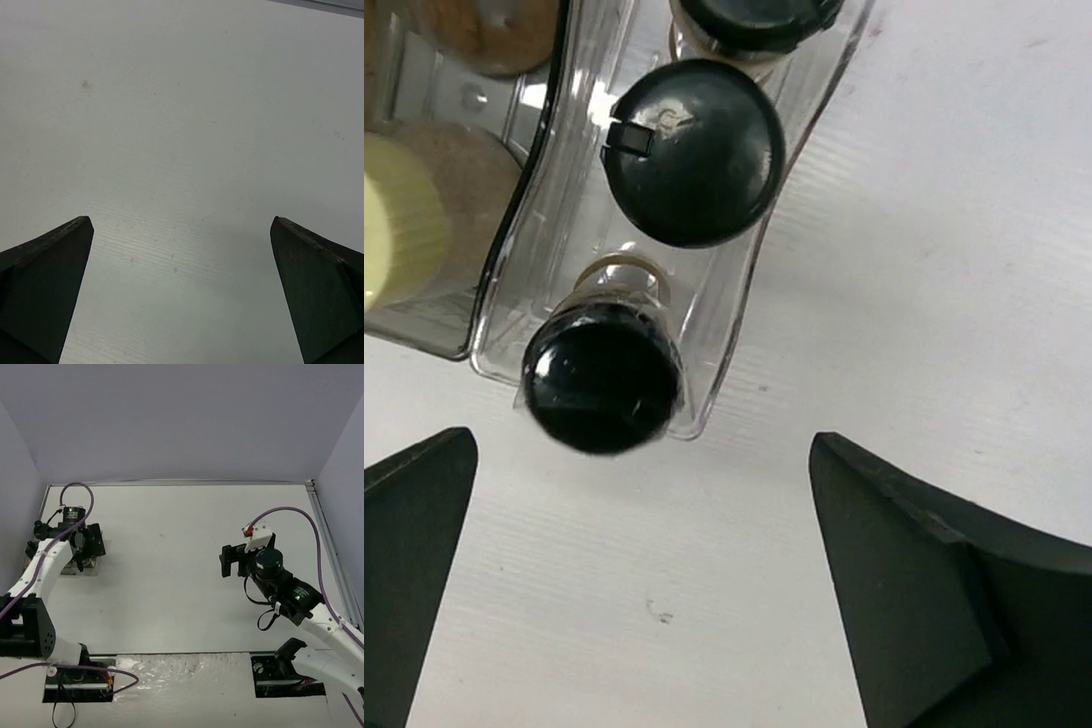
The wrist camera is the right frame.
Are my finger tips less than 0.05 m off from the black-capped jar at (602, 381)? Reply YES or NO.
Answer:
YES
